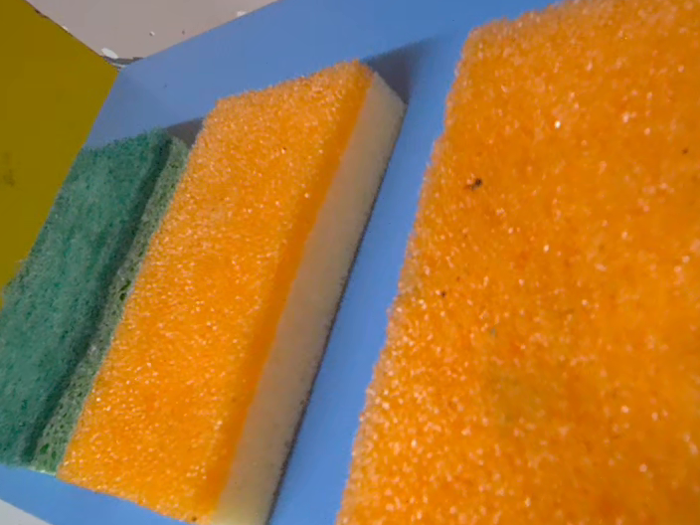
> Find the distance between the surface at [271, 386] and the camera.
Approximately 16.5 centimetres.
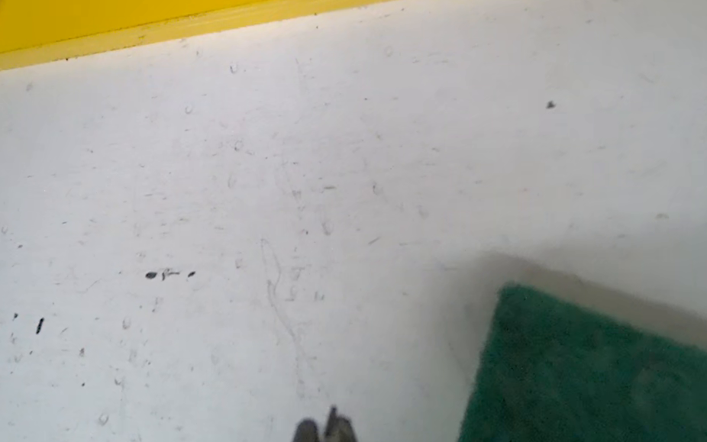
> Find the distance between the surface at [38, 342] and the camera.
Approximately 19.6 centimetres.
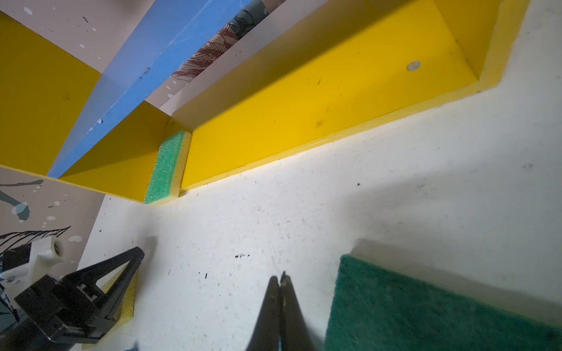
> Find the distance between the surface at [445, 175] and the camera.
Approximately 13.8 centimetres.
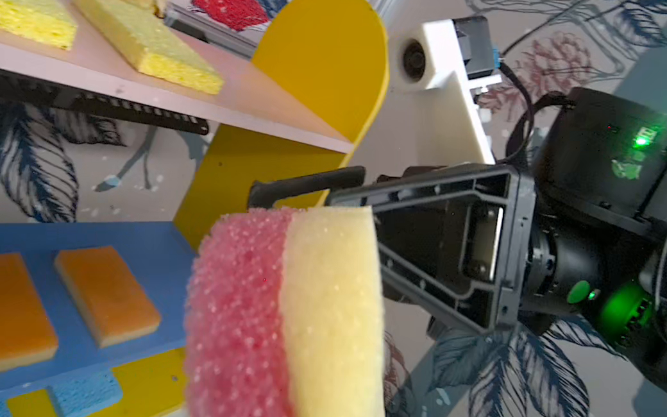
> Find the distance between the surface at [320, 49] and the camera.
Approximately 52.3 centimetres.
